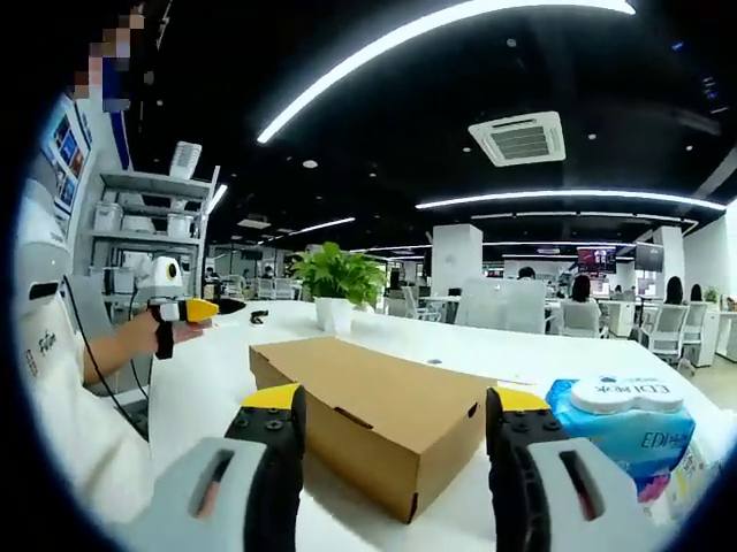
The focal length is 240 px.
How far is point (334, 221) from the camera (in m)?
5.33
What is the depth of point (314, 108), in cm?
202.8
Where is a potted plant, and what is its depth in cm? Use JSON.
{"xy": [341, 278], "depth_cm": 84.8}
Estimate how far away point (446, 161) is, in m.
2.96
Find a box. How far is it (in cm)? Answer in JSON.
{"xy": [395, 424], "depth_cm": 14.8}
